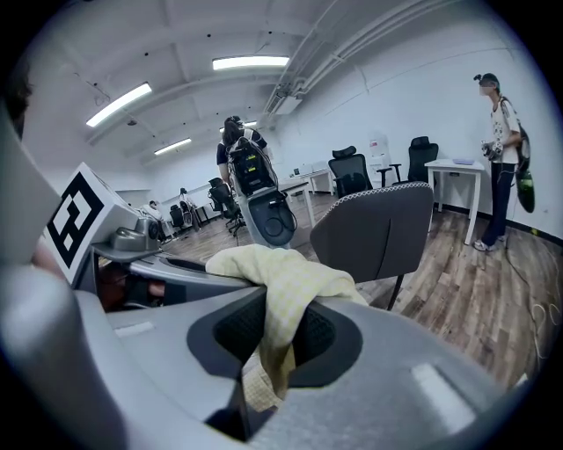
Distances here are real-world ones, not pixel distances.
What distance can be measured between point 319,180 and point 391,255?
377.6 cm

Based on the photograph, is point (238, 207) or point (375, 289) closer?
point (375, 289)

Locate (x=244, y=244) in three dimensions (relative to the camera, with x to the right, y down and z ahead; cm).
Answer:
(-58.7, 37.3, 211.5)

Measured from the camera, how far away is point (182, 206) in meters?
3.929

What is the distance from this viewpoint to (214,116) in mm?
3155

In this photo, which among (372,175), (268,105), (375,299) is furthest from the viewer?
(268,105)

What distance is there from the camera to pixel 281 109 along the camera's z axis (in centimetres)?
314.5

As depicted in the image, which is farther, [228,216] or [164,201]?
[164,201]

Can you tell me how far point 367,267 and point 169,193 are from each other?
18.599 ft

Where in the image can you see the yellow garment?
[280,290]

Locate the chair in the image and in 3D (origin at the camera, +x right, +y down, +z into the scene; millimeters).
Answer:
(379, 229), at (261, 21, 307)

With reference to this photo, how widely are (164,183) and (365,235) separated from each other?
570.9 cm

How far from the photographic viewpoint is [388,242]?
0.322m

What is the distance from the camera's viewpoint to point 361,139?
211.4cm

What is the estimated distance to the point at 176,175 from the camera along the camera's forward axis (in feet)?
12.603

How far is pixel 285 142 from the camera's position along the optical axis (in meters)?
4.702

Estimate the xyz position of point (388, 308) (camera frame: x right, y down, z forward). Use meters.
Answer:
(0.638, 0.519, 0.582)

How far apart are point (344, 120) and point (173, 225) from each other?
6063 millimetres

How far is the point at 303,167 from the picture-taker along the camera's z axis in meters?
3.040
